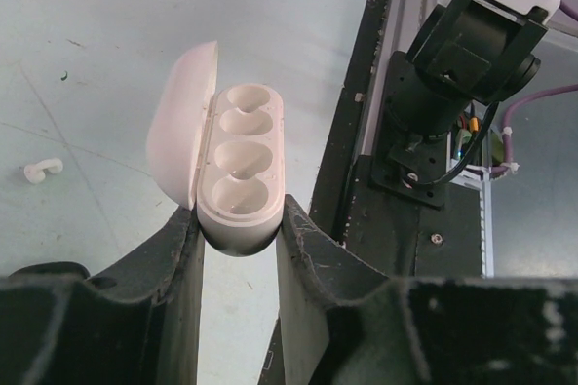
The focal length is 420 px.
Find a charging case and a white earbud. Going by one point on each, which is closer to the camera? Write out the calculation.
Charging case: at (215, 134), depth ≈ 12.6 cm
White earbud: at (34, 170), depth ≈ 31.0 cm
Comparison: 12.6 < 31.0
Closer to the camera: charging case
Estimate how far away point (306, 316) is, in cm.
7.2
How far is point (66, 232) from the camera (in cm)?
30.5
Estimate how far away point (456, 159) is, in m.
0.414
